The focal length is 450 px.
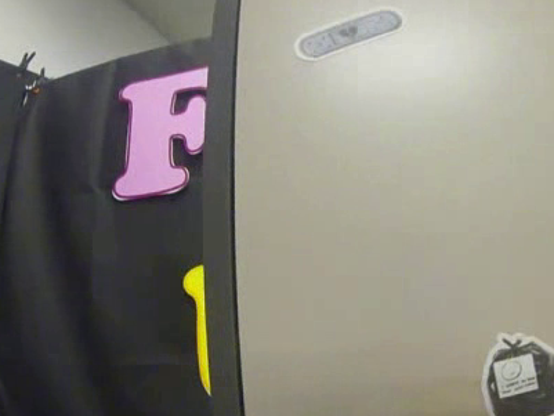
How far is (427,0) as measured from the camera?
0.225 meters

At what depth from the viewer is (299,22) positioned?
0.809ft

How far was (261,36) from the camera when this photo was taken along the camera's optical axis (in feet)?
0.825

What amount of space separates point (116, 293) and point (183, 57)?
0.676 m

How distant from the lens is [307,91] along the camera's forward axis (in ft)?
0.758

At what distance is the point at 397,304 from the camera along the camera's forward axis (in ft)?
0.624

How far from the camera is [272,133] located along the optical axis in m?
0.231

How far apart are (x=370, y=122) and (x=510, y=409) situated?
0.561 feet

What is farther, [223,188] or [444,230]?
[223,188]

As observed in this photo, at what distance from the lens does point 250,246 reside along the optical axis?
21.9 cm

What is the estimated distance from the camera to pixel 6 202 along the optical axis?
3.099ft

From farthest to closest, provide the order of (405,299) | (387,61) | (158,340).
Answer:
(158,340)
(387,61)
(405,299)

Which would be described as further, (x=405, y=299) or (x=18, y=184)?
(x=18, y=184)

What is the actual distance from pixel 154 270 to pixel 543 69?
83.3 centimetres

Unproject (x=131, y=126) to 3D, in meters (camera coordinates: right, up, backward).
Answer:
(-0.333, 0.225, -0.980)

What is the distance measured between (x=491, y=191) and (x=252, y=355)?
0.146 meters

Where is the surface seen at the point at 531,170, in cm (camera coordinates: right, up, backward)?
(11.8, 2.5, -18.5)

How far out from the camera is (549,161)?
184mm

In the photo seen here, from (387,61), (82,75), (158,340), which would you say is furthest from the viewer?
(82,75)

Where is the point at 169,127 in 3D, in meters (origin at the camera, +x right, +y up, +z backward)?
(-0.242, 0.212, -0.974)

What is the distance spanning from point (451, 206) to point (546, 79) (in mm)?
98

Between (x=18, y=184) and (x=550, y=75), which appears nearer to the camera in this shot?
(x=550, y=75)

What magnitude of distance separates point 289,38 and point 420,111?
0.094 metres
